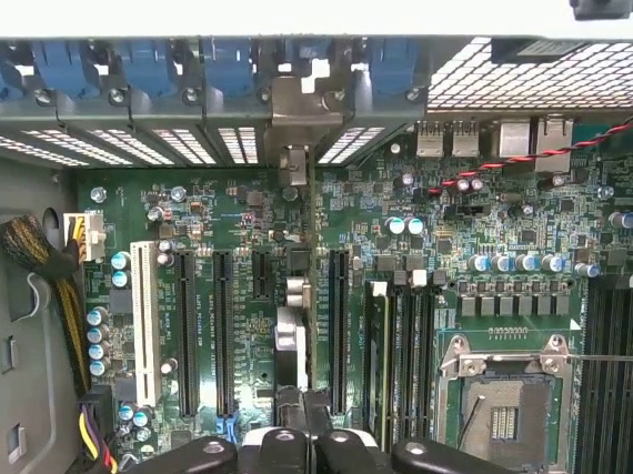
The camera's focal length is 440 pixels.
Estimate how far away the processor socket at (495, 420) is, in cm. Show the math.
Actual span ≈ 5.0 cm
Endpoints: (461, 418), (546, 424)
Span in pixels = sqrt((546 - 461)^2 + (424 - 418)^2) = 85 px
Distance from the camera = focal length * actual span / span in pixels = 440 * 5.0 / 85 = 25.9 cm
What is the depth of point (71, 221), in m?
0.21
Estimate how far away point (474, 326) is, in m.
0.24
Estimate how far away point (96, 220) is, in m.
0.22
